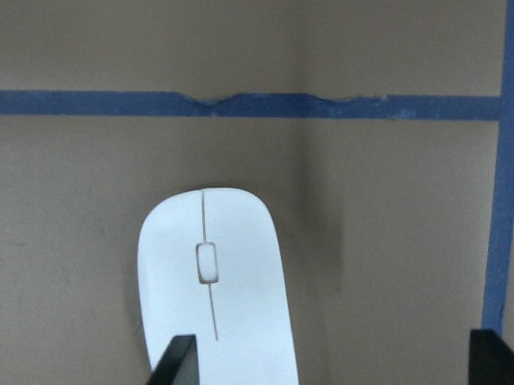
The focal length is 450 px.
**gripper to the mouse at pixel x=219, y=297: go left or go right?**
Left, no doubt.

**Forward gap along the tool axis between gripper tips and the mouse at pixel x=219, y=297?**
1.2 centimeters along the approach axis.

